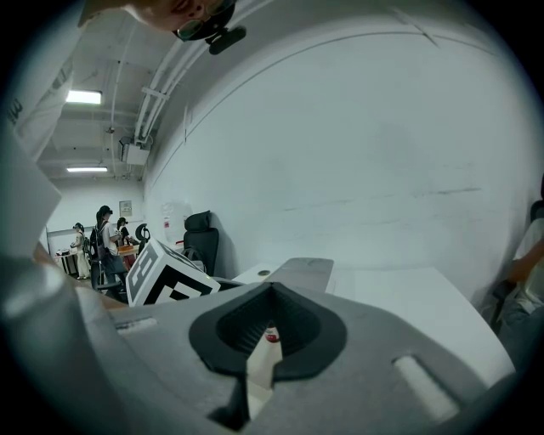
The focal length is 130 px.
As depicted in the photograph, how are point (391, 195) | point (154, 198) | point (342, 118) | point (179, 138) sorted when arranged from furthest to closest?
point (154, 198) > point (179, 138) > point (342, 118) > point (391, 195)

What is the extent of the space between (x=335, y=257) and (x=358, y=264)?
110mm

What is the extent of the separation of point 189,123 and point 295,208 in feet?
5.832

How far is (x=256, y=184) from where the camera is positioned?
0.761 metres

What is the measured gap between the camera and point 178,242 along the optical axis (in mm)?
1142

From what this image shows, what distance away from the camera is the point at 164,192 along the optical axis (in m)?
1.783

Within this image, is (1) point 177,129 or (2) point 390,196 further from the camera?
(1) point 177,129

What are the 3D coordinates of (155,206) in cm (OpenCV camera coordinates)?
(-254.0, -22.4, 221.5)

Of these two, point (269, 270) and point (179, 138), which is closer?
point (269, 270)

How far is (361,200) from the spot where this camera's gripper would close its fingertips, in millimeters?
550

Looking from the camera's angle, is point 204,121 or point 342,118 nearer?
point 342,118

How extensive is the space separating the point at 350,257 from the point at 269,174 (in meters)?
0.597

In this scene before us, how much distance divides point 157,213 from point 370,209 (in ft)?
10.719

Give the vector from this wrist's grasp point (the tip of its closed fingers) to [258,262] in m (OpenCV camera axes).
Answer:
(-0.086, 0.239, 0.699)

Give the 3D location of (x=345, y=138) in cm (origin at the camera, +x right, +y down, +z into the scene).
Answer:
(32.8, -35.5, 48.4)

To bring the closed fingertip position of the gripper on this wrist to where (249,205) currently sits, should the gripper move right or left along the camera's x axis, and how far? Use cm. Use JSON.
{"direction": "left", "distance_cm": 14.2}

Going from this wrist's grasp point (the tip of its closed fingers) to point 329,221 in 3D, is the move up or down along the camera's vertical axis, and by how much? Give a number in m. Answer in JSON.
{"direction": "up", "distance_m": 0.034}

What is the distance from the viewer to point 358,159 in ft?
1.539

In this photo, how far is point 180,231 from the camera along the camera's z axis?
1.167 metres

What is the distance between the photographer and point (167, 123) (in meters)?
1.799

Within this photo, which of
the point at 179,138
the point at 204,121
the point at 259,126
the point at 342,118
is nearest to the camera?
the point at 342,118

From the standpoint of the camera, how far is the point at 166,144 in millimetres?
1741

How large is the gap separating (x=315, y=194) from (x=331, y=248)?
0.864ft

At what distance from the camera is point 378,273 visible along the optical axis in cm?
42.5

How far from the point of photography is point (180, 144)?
1.350 meters

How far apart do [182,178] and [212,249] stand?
1.055 m

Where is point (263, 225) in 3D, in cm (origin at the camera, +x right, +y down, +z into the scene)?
(-6.0, 5.0, 76.1)
